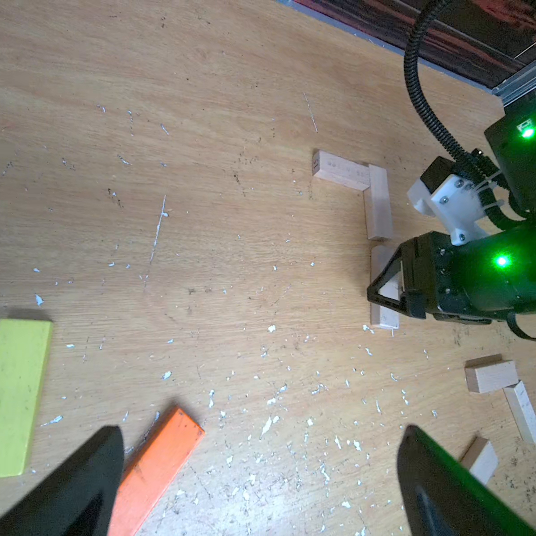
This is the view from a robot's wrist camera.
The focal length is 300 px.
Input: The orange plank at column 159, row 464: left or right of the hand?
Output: left
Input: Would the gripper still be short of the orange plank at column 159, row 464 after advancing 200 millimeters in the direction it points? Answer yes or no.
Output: no
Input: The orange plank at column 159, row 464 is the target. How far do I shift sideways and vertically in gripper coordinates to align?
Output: 69 millimeters to the left, 129 millimeters down
